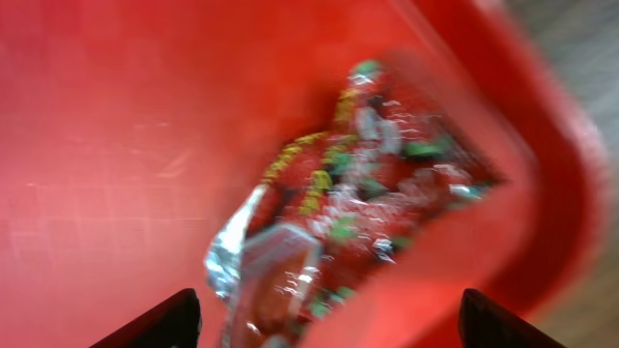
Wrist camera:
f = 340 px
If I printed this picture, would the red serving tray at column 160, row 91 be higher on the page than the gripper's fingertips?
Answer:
yes
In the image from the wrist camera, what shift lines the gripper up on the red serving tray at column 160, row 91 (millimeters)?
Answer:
58 mm left, 51 mm up
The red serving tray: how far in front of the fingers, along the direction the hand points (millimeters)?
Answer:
approx. 46 mm
